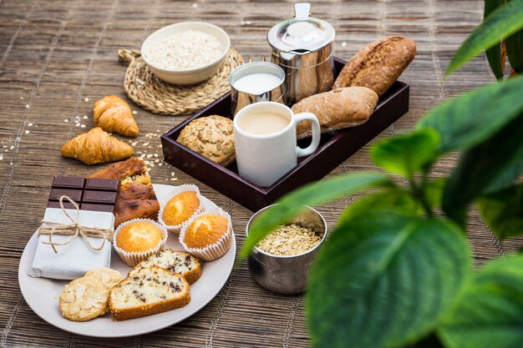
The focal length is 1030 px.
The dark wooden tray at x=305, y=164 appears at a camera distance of 138 cm.
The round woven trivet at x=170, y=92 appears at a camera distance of 160 cm.
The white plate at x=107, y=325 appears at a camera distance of 121 cm.
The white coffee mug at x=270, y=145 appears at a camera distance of 135 cm.
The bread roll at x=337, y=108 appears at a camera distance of 142 cm.
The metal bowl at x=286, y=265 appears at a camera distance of 122 cm.
